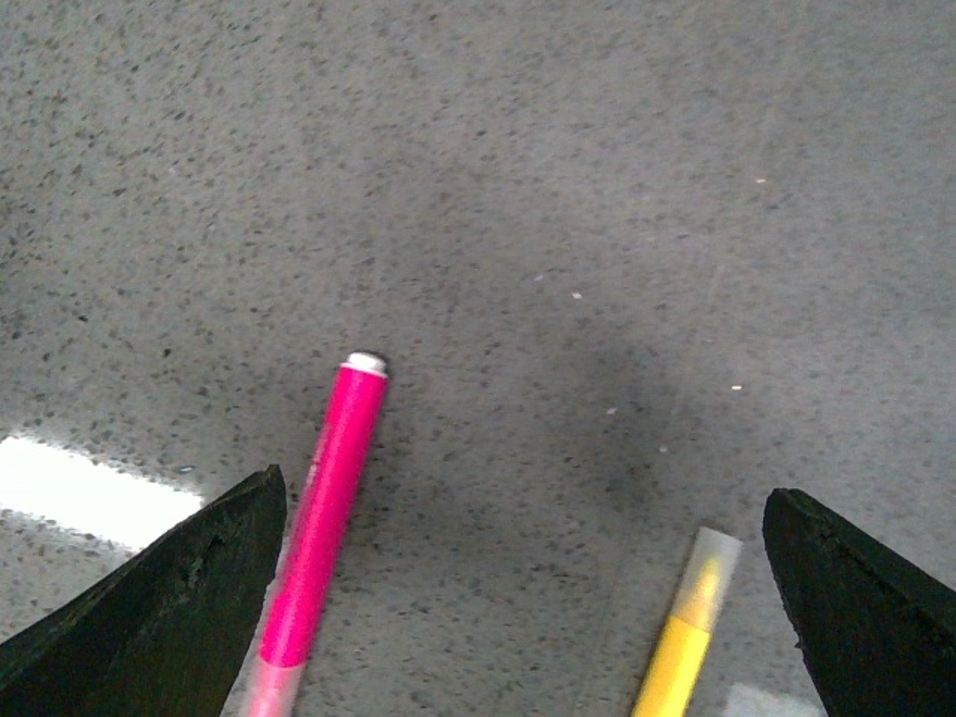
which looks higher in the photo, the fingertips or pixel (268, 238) pixel (268, 238)
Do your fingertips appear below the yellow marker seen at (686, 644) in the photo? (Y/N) N
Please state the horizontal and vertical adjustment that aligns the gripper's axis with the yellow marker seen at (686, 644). right by 0.065 m, down by 0.120 m
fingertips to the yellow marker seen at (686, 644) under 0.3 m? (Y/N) Y
